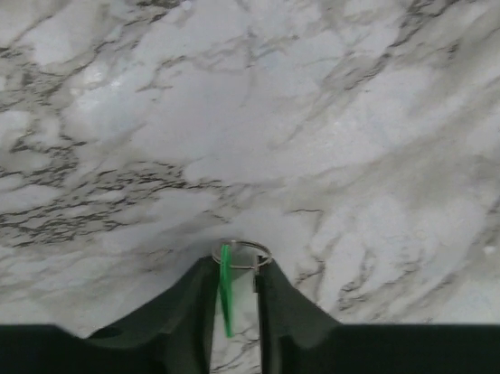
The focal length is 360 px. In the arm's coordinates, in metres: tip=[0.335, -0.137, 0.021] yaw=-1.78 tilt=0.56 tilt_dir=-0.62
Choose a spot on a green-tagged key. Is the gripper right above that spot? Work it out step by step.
Green-tagged key: at (225, 294)
Spot straight below the gripper: (234, 260)
Error right in the image ≈ -0.005 m
Error up in the image ≈ -0.012 m
Image right, in the arm's axes = (cos(yaw), sin(yaw)) = (cos(-1.78), sin(-1.78)) = (-0.208, -0.978)
Image up, in the arm's axes = (-sin(yaw), cos(yaw)) = (0.978, -0.208)
Move = error right × image right + error up × image up = -0.005 × (-0.208, -0.978) + (-0.012) × (0.978, -0.208) = (-0.011, 0.007) m
Target = tip + move = (0.335, -0.137) + (-0.011, 0.007) = (0.324, -0.130) m
Length of the move = √((-0.011)² + 0.007²) = 0.013 m
Lined up (within 0.02 m)? 0.013 < 0.02, so yes
